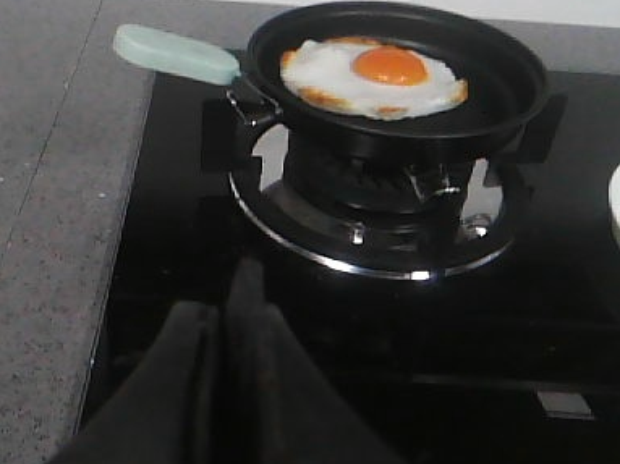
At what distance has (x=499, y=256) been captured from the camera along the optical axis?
17.84 inches

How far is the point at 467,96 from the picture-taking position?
1.510ft

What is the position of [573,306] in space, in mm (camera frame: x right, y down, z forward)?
(135, 38, 430)

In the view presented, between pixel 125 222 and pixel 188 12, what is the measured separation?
0.287 m

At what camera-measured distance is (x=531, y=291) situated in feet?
1.423

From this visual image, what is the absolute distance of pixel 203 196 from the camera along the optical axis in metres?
0.463

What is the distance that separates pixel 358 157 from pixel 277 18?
125 mm

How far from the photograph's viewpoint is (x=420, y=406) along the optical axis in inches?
14.41

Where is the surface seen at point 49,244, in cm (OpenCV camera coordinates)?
(-14.1, 0.7, 42.0)

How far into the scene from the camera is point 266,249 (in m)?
0.433

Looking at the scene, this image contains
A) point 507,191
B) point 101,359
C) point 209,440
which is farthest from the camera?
point 507,191

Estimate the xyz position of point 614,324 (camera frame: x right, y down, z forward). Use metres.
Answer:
(0.152, 0.046, 0.424)

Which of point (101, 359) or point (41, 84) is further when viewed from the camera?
point (41, 84)

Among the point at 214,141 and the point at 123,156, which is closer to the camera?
the point at 214,141

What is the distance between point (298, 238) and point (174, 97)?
0.173 m

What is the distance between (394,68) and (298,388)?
0.380 m

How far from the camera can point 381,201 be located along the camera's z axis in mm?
433

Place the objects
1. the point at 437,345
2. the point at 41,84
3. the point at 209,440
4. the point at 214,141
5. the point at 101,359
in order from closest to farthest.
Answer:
the point at 209,440 → the point at 101,359 → the point at 437,345 → the point at 214,141 → the point at 41,84

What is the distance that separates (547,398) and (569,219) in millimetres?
144

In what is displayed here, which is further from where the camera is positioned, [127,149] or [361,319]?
[127,149]

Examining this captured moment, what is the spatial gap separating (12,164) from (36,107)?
0.213 feet

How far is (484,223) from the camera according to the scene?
46.4 centimetres

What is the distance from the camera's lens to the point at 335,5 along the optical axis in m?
0.496
